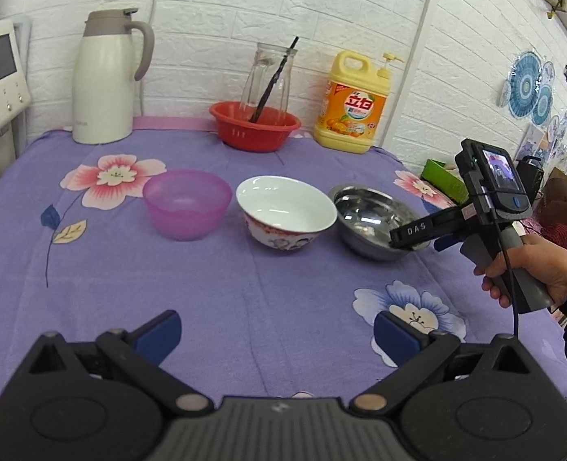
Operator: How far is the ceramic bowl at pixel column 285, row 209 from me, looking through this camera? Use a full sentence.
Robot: Seen from the camera, the ceramic bowl at pixel column 285, row 209 lies at a depth of 37.6 centimetres.
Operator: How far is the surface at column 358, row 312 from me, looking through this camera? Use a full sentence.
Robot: Seen from the camera, the surface at column 358, row 312 lies at a depth of 29.1 centimetres.
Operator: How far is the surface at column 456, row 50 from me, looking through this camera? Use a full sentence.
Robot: Seen from the camera, the surface at column 456, row 50 lies at a depth of 70.4 centimetres.
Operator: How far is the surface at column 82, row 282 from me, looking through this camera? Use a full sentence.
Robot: Seen from the camera, the surface at column 82, row 282 lies at a depth of 23.4 centimetres.
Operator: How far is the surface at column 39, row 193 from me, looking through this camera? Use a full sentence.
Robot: Seen from the camera, the surface at column 39, row 193 lies at a depth of 31.7 centimetres.
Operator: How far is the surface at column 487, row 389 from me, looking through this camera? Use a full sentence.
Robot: Seen from the camera, the surface at column 487, row 389 lies at a depth of 5.3 centimetres.
